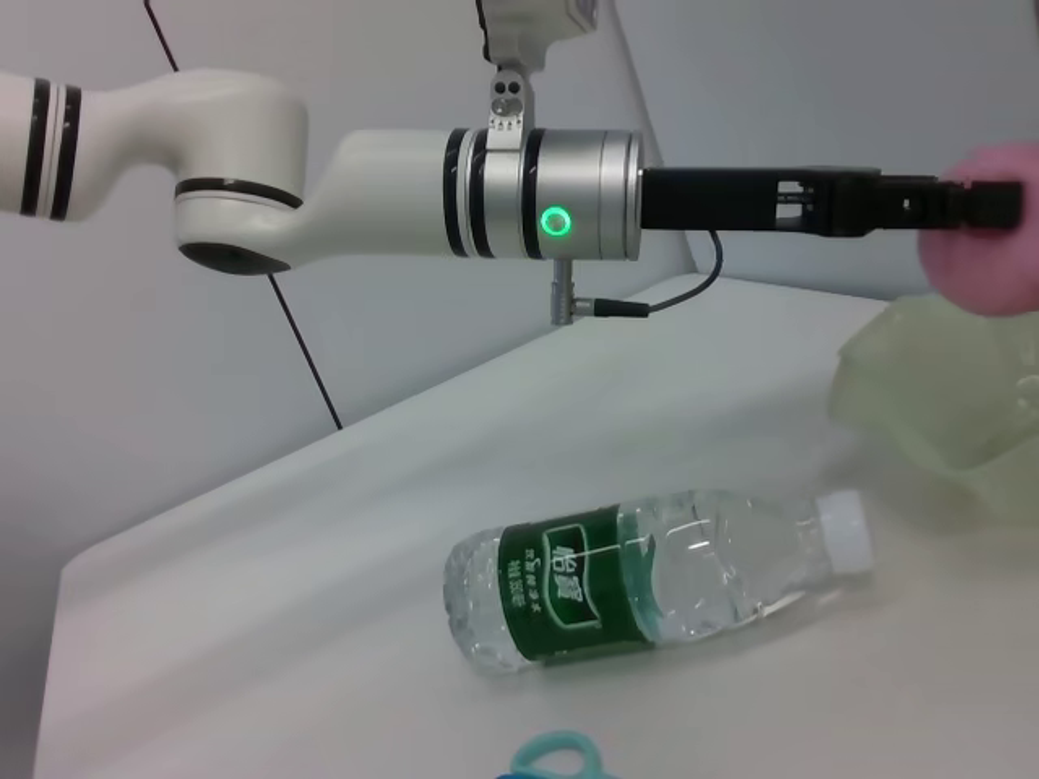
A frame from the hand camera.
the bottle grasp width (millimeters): 60
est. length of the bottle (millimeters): 176
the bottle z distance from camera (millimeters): 395
